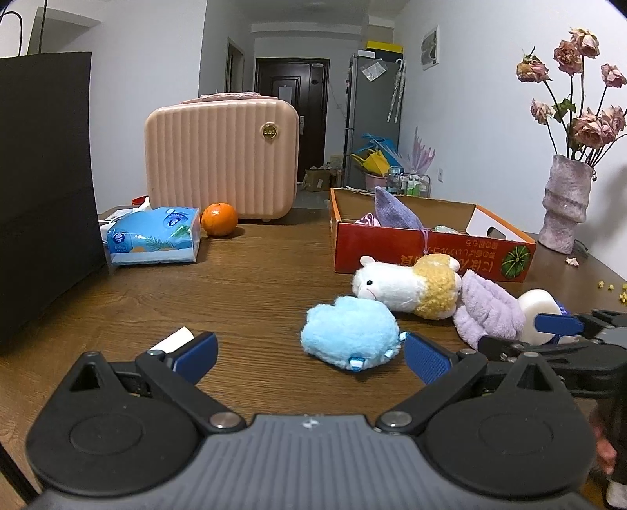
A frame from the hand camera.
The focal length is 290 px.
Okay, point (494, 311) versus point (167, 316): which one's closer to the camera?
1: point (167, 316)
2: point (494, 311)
2
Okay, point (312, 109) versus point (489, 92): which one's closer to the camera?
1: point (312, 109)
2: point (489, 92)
2
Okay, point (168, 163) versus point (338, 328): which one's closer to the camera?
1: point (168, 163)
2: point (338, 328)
2
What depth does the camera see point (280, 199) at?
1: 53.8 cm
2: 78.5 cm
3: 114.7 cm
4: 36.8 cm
1
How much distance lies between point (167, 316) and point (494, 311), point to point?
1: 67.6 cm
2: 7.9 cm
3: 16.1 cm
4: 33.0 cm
4
